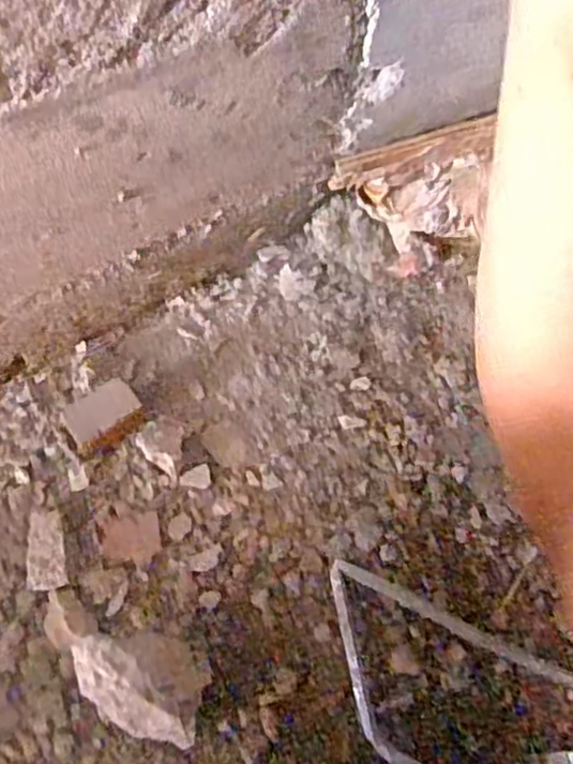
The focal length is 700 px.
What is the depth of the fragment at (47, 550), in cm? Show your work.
Edges: (41, 509), (48, 592)
Real span ≈ 7.4 cm
Span in pixels = √((48 - 41)² + (592 - 509)²) = 83 px
Distance from the camera = focal length × real span / span in pixels = 700 × 7.4 / 83 = 62.4 cm
